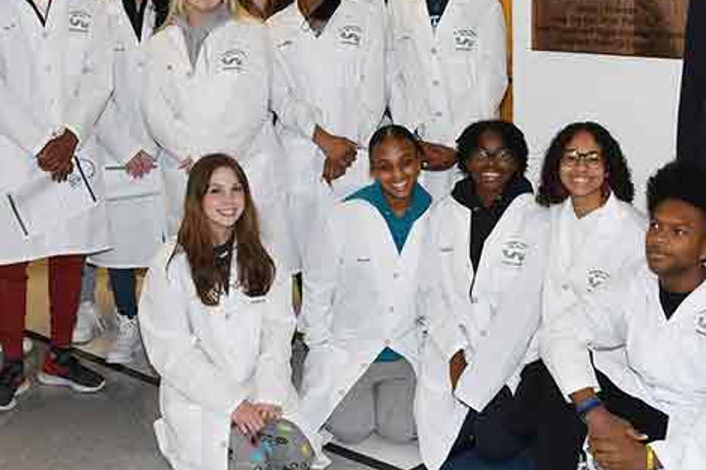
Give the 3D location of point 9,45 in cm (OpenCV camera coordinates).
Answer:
(-114, -63, 368)

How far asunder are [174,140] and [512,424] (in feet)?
4.99

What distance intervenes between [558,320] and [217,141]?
1.42 metres

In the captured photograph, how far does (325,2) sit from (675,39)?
3.89ft

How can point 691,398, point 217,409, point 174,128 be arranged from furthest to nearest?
point 174,128
point 217,409
point 691,398

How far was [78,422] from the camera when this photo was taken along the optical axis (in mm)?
3608

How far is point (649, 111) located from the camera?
12.1ft

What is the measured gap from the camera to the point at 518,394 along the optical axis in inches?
120

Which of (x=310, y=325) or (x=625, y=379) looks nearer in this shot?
(x=625, y=379)

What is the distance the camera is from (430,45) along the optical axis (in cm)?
373

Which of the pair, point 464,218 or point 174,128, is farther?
point 174,128

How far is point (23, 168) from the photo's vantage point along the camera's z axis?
3744 mm

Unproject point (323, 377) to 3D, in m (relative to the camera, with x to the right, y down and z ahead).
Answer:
(-0.09, 0.42, 3.35)

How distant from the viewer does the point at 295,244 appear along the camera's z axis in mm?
3997

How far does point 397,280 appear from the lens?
3.32 m

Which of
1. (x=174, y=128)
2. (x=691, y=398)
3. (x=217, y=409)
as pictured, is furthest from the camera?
(x=174, y=128)

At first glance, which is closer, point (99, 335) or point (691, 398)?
point (691, 398)

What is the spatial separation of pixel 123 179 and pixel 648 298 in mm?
2167

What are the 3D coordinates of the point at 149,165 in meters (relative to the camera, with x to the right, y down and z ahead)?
(-0.75, -0.26, 4.12)

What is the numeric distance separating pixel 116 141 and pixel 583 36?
173 centimetres

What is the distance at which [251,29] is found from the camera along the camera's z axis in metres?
3.74

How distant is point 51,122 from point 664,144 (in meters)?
2.07

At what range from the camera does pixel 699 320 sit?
2.58 m
